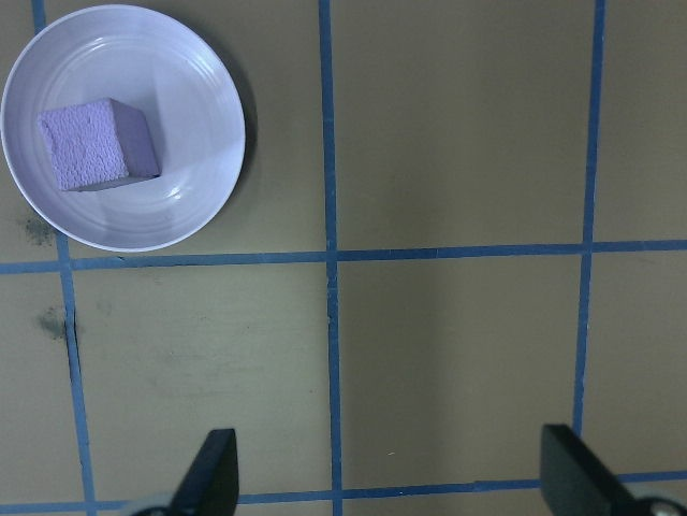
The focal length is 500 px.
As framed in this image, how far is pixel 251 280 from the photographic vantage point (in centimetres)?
45.7

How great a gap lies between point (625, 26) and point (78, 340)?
1.872 feet

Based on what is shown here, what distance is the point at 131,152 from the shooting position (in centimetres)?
38.7

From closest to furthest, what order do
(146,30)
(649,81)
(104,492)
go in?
(146,30), (649,81), (104,492)

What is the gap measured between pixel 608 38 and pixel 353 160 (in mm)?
251

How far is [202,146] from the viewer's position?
1.425 ft

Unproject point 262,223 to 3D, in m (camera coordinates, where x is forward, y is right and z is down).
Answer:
(0.450, -0.079, -0.029)

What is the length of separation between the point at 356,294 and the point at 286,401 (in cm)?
12.5

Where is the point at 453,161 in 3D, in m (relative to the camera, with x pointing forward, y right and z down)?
(0.450, 0.094, -0.084)

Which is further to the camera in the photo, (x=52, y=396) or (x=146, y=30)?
(x=52, y=396)

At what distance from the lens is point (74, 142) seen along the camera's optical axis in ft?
1.213

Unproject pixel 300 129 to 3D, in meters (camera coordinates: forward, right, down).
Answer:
(0.440, -0.044, -0.111)

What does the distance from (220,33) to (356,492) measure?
17.60 inches

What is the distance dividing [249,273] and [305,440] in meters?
0.172

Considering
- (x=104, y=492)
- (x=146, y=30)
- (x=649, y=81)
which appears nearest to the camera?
(x=146, y=30)

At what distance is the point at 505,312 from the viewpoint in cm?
47.3

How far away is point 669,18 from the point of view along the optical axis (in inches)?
17.29

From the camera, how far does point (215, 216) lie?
448 mm

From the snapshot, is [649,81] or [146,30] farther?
[649,81]

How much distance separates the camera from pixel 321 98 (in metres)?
0.436

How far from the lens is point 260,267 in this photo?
456 millimetres

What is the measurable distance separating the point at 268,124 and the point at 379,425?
0.991 ft
